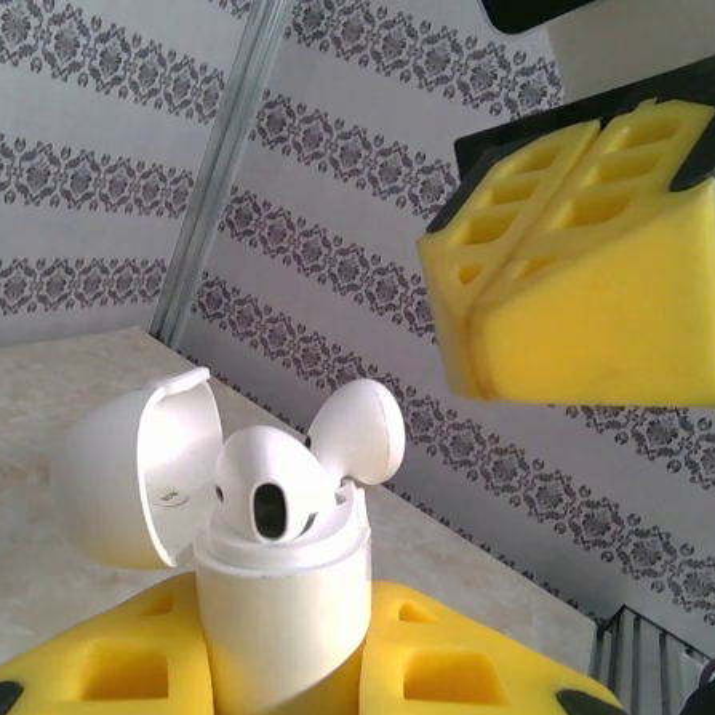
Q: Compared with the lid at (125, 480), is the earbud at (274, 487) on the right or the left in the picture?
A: Right
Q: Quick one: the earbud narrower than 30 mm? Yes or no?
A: Yes
